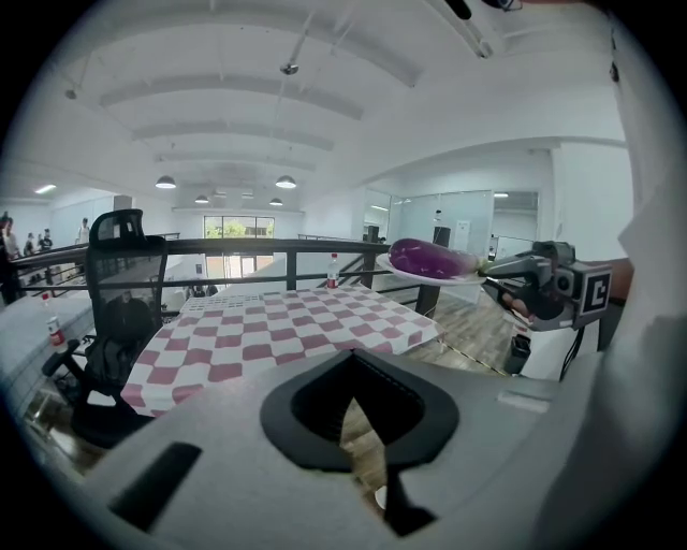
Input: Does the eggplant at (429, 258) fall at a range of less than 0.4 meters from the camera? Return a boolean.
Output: True
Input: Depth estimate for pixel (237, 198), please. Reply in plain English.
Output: Pixel (237, 198) sits about 5.05 meters away.
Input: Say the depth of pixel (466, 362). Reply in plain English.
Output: 1.38 meters or so.
